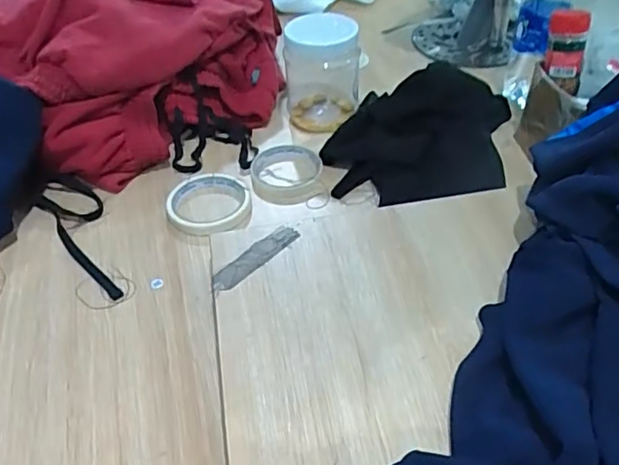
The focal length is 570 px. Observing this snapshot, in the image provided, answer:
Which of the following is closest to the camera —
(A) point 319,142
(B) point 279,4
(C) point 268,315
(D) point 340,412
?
(D) point 340,412

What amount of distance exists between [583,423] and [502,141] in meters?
0.43

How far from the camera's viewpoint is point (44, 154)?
665mm

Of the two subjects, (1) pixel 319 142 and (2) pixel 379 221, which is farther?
(1) pixel 319 142

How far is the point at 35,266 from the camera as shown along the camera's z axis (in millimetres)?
599

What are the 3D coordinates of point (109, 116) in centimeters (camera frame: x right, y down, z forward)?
(-23.7, -13.6, 68.0)

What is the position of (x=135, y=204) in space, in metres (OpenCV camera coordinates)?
(-0.201, -0.032, 0.665)

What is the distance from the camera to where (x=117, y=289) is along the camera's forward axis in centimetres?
57.4

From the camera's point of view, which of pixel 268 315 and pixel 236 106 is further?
pixel 236 106

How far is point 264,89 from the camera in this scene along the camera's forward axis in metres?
0.80

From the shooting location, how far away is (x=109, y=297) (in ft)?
1.87

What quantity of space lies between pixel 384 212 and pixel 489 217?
10.3 centimetres

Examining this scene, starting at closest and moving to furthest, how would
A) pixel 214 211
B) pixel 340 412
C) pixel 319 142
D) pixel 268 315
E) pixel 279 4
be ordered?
1. pixel 340 412
2. pixel 268 315
3. pixel 214 211
4. pixel 319 142
5. pixel 279 4

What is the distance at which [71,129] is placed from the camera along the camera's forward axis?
0.65 m

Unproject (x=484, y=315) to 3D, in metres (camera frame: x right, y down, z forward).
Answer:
(0.145, 0.068, 0.473)

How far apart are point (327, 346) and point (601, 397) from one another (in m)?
0.20

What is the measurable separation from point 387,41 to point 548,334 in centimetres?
67.6

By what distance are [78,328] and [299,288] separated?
0.22m

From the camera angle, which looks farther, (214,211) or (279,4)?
(279,4)

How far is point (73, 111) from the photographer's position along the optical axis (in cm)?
67.0

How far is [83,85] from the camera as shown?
664 mm

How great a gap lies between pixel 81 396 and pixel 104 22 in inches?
16.99

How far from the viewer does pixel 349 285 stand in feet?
1.70
